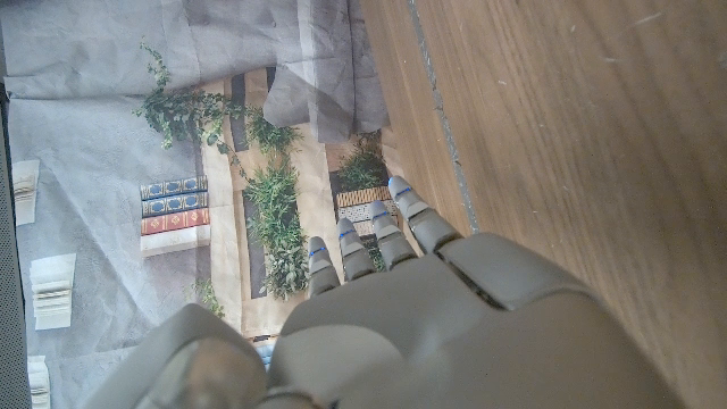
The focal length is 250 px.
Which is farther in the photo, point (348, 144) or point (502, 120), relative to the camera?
point (348, 144)

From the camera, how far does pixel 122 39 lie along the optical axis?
589 millimetres

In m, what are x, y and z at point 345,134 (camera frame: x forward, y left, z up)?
(0.530, 0.025, 0.145)

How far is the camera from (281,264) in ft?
1.667

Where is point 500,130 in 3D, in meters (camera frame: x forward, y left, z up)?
(0.187, -0.105, 0.054)

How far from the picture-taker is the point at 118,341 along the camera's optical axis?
0.483 meters

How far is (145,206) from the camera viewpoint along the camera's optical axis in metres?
0.523

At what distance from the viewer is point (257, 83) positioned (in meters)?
0.568

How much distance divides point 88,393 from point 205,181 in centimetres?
41.2

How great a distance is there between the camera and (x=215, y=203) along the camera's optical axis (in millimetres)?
519

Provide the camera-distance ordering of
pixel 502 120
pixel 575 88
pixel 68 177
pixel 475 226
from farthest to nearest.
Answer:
pixel 68 177
pixel 475 226
pixel 502 120
pixel 575 88

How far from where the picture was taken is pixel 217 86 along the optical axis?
1.845 feet

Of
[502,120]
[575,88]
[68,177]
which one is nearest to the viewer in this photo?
[575,88]

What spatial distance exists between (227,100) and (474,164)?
526 mm

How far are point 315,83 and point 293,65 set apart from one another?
6.5cm

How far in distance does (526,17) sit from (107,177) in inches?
29.00

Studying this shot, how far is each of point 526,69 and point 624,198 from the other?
8.2 cm

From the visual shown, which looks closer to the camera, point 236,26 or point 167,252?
point 167,252

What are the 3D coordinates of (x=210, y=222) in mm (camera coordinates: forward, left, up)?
(514, 298, -22)

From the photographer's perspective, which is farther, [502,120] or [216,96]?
[216,96]

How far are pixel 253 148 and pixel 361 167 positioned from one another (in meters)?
0.225

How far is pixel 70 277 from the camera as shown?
50.0 centimetres

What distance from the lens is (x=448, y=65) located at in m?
0.240
